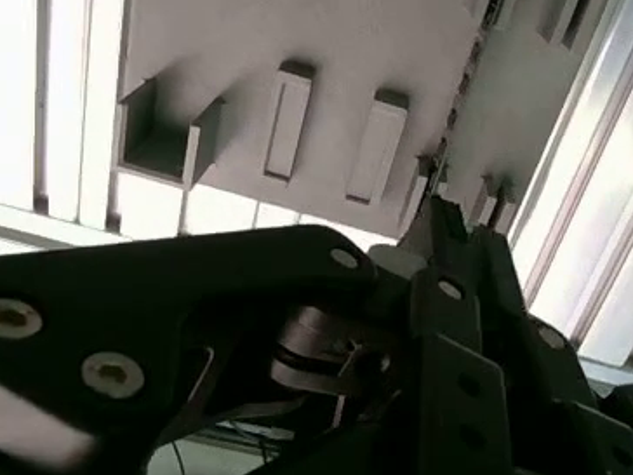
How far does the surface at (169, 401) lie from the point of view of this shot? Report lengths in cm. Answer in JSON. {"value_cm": 7.8}
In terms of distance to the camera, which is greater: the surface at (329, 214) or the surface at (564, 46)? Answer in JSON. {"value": "surface at (329, 214)"}
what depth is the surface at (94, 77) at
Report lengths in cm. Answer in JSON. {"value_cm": 36.8}
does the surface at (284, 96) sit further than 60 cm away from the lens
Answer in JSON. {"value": false}
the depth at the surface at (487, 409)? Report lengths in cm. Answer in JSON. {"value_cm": 9.1}
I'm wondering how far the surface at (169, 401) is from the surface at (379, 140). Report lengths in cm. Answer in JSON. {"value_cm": 27.7}
